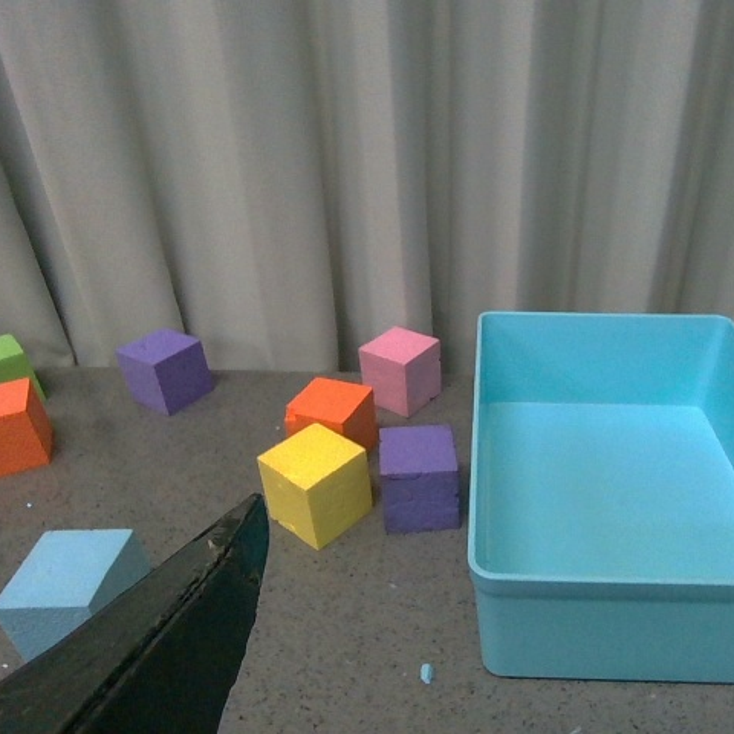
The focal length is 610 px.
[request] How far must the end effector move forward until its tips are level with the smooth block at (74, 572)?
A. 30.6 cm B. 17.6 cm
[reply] B.
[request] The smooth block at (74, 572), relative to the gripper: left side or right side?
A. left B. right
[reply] A.
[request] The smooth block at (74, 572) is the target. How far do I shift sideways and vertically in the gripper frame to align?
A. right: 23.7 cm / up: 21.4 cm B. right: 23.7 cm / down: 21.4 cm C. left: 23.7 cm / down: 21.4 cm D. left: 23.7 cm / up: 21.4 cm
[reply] C.
